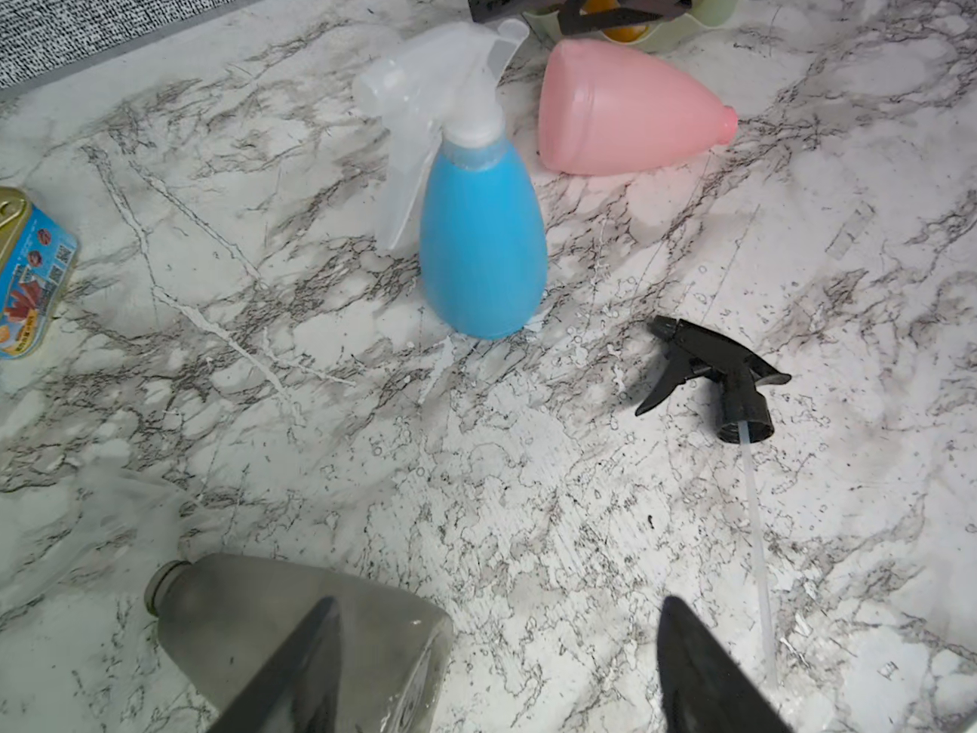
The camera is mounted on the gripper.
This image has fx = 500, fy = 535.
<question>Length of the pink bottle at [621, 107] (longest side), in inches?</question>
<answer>I'd put the pink bottle at [621, 107] at 5.8 inches.</answer>
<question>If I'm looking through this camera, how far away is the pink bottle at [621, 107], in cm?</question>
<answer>34.3 centimetres.</answer>
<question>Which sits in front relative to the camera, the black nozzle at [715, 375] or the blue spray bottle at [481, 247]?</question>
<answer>Should be the blue spray bottle.</answer>
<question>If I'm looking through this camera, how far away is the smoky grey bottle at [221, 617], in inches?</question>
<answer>Around 8.9 inches.</answer>
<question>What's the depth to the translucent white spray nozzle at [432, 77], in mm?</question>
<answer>Roughly 185 millimetres.</answer>
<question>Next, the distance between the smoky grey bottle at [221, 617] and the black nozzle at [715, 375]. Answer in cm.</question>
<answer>I'd say 29.6 centimetres.</answer>
